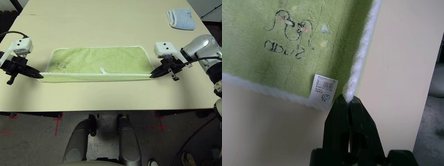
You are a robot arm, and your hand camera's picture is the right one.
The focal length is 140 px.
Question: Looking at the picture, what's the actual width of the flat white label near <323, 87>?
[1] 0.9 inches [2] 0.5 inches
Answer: 1

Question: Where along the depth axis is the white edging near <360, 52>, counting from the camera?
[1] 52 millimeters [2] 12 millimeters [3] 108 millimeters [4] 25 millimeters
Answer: 3

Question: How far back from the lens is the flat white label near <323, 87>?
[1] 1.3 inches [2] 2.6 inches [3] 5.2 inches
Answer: 3

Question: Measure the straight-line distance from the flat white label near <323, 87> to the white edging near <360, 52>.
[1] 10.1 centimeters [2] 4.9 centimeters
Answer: 2

